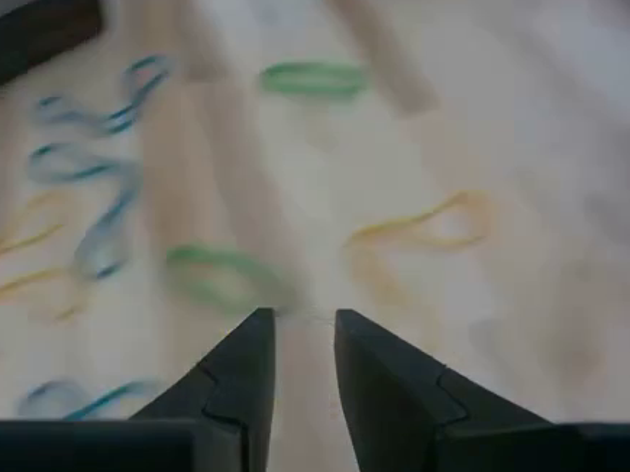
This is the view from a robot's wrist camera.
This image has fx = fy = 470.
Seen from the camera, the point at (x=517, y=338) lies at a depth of 25 cm.
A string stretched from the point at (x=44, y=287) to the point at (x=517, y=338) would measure 26 cm.
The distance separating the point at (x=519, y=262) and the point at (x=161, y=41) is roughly 32 cm.
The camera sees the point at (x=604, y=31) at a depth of 38 cm.
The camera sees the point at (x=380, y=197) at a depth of 29 cm.
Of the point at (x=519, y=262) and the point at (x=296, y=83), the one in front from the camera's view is the point at (x=519, y=262).
